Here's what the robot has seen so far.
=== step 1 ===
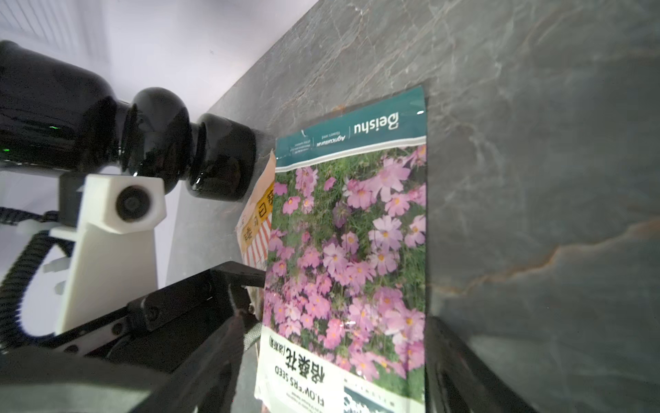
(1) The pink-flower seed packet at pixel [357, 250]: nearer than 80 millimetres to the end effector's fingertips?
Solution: Yes
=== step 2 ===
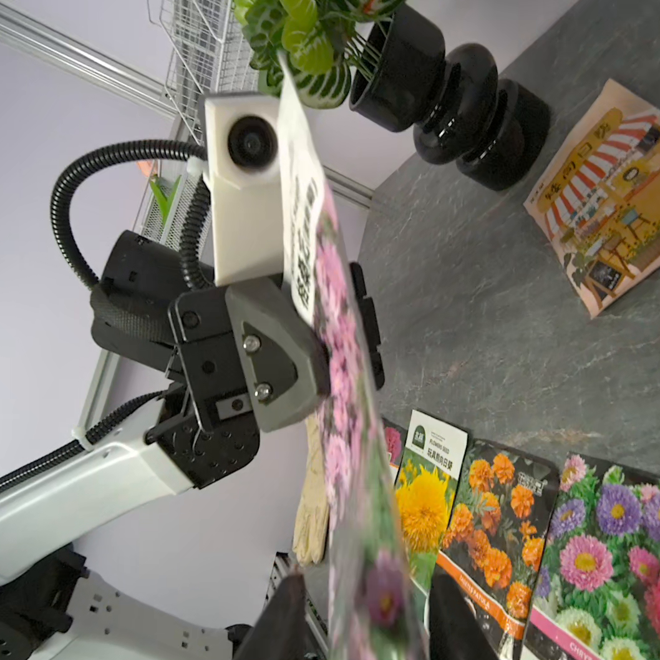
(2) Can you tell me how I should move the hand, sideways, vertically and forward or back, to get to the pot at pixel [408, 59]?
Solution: Right by 37 millimetres; up by 146 millimetres; forward by 361 millimetres
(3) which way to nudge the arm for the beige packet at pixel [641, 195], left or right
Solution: Right
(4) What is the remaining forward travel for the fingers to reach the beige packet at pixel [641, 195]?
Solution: 255 millimetres
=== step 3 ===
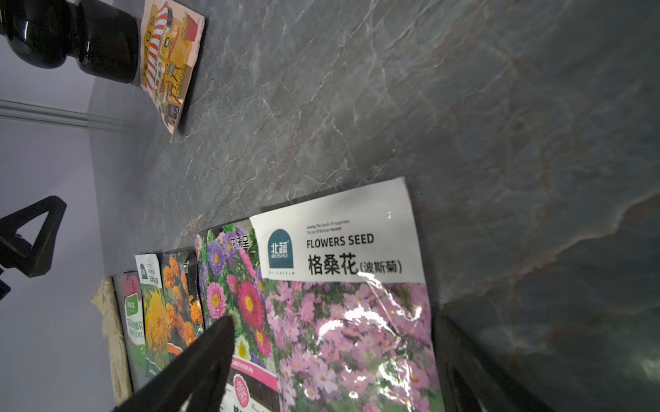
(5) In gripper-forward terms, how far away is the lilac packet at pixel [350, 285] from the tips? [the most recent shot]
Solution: 26 millimetres
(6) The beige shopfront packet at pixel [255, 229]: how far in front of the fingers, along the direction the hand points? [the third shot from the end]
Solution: 134 millimetres
